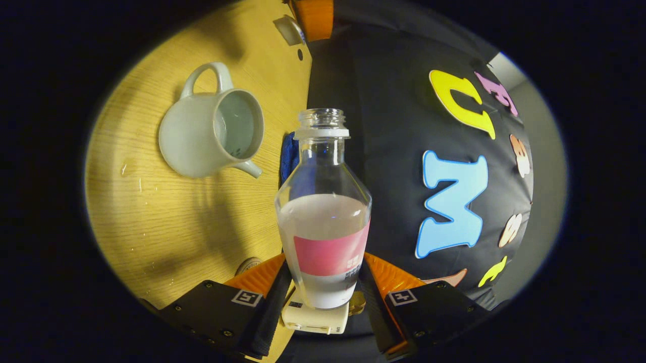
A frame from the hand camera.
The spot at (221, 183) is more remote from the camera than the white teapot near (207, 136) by nine centimetres.
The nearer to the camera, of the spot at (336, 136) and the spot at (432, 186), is the spot at (336, 136).
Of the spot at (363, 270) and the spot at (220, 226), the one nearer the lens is the spot at (363, 270).
